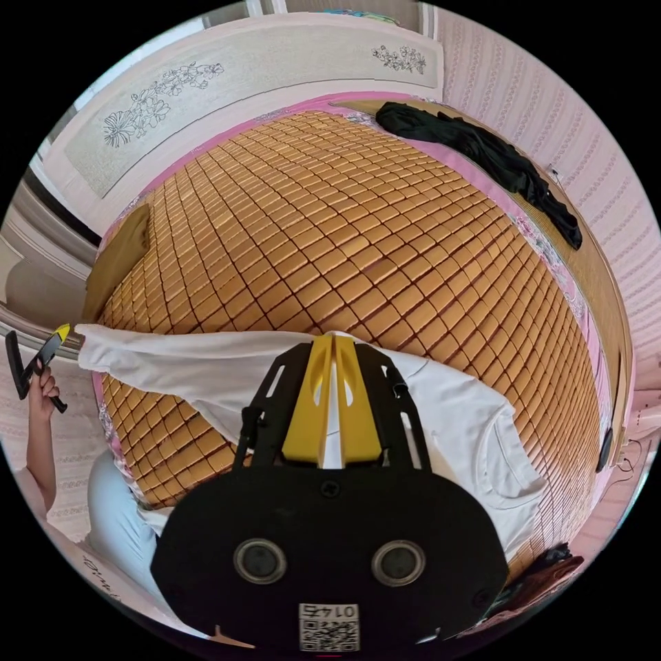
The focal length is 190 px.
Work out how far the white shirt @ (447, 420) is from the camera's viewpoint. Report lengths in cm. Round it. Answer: 17 centimeters
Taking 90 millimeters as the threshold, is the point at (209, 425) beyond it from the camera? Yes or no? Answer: Yes
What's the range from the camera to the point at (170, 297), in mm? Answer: 212 millimeters
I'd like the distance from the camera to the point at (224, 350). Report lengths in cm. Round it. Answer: 18 centimeters
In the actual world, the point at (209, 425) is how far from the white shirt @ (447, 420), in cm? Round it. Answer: 25 centimeters
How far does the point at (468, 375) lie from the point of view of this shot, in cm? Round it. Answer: 17 centimeters
